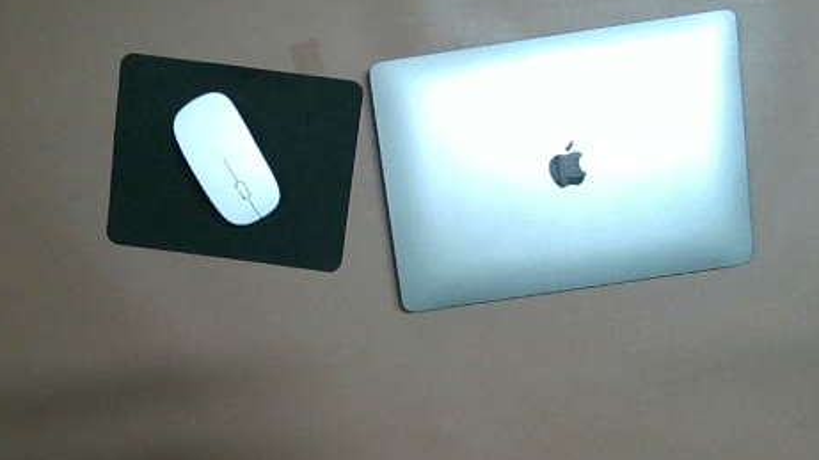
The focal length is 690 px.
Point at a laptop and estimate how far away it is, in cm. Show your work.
Pixel: (567, 162)
Edge pixels: (386, 188), (743, 135)
Apparent size = √((743 - 386)² + (188 - 135)²) = 361 px
Real size ≈ 30.1 cm
Depth = focal length · real size / apparent size = 690 · 30.1 / 361 = 57.5 cm
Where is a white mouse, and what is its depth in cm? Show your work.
Pixel: (222, 155)
Edge pixels: (192, 100), (259, 219)
Apparent size = √((259 - 192)² + (219 - 100)²) = 137 px
Real size ≈ 11.3 cm
Depth = focal length · real size / apparent size = 690 · 11.3 / 137 = 56.9 cm
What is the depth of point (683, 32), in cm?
56.2
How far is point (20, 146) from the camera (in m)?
0.592
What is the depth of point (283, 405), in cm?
61.9
